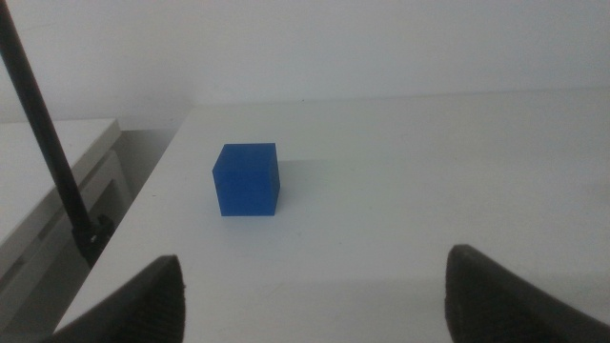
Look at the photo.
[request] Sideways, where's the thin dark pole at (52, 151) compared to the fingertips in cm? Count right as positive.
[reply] -24.7
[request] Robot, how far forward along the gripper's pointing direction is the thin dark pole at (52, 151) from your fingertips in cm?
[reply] 29.9
